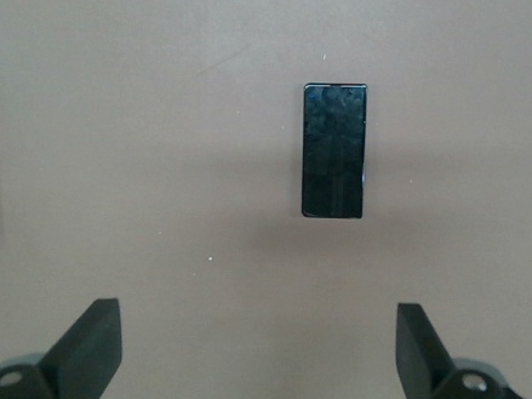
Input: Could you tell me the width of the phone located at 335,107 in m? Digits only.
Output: 0.070
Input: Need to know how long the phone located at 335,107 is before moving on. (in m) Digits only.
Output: 0.157
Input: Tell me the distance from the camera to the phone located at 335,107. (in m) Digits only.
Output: 0.541
